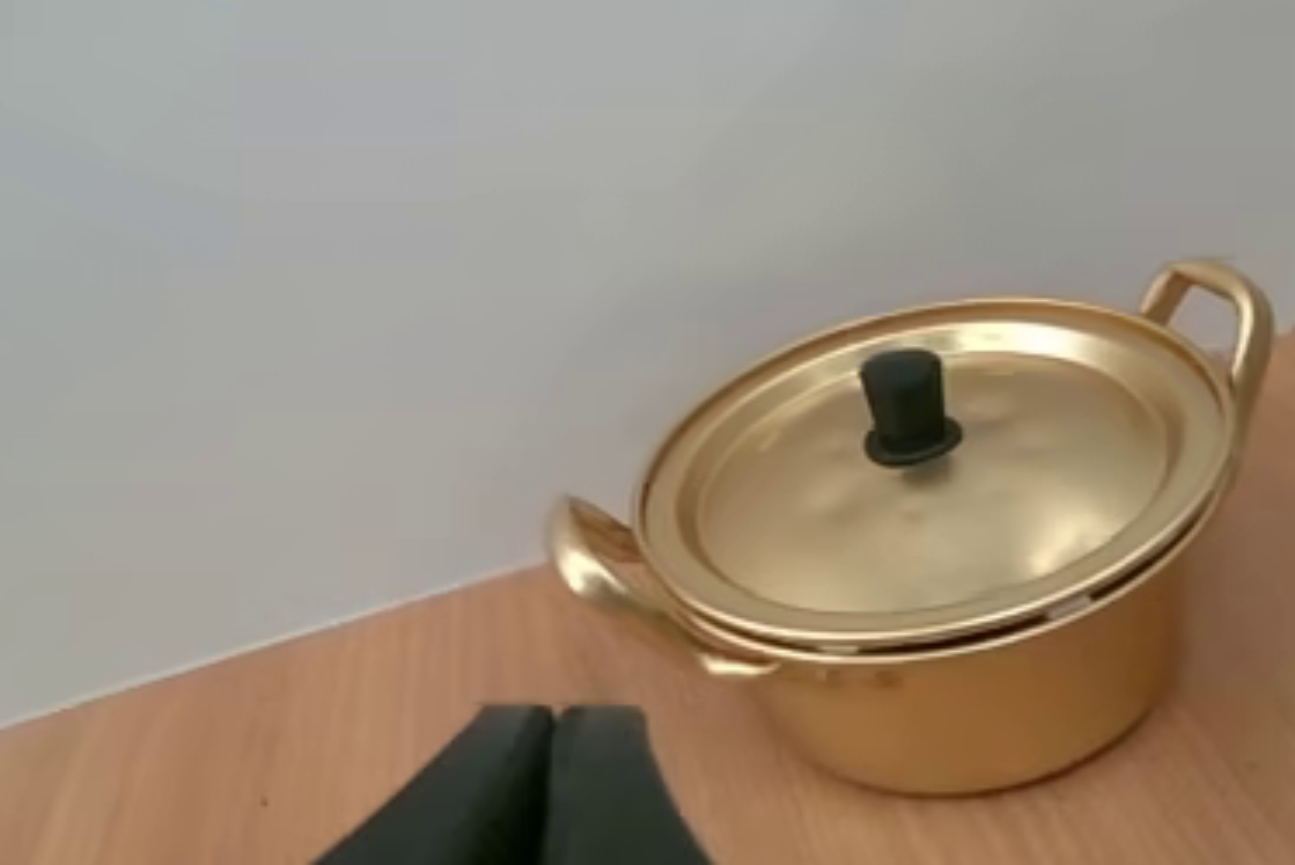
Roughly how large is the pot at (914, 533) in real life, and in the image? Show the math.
Physical size ≈ 16.0 cm
Edges: (609, 609), (1218, 503)
Apparent size = √((1218 - 609)² + (609 - 503)²) = 618 px
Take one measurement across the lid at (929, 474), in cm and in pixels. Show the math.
Physical size ≈ 16.9 cm
Edges: (639, 533), (1234, 414)
Apparent size = √((1234 - 639)² + (533 - 414)²) = 607 px
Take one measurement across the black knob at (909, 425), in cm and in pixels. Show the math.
Physical size ≈ 3.3 cm
Edges: (895, 353), (918, 465)
Apparent size = √((918 - 895)² + (465 - 353)²) = 114 px
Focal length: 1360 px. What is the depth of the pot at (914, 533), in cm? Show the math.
Distance from the camera = focal length · physical size / apparent size = 1360 · 16.0 / 618 = 35.2 cm
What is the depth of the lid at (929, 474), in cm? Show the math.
Distance from the camera = focal length · physical size / apparent size = 1360 · 16.9 / 607 = 37.9 cm
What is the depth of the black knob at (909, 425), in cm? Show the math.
Distance from the camera = focal length · physical size / apparent size = 1360 · 3.3 / 114 = 39.4 cm
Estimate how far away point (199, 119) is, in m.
0.431
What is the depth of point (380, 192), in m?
0.452
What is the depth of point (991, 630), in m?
0.327
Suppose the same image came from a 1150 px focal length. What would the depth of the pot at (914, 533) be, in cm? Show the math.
Distance from the camera = focal length · physical size / apparent size = 1150 · 16.0 / 618 = 29.8 cm
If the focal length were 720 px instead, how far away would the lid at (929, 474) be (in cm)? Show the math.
Distance from the camera = focal length · physical size / apparent size = 720 · 16.9 / 607 = 20.0 cm
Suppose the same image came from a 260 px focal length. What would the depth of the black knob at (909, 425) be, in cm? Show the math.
Distance from the camera = focal length · physical size / apparent size = 260 · 3.3 / 114 = 7.5 cm
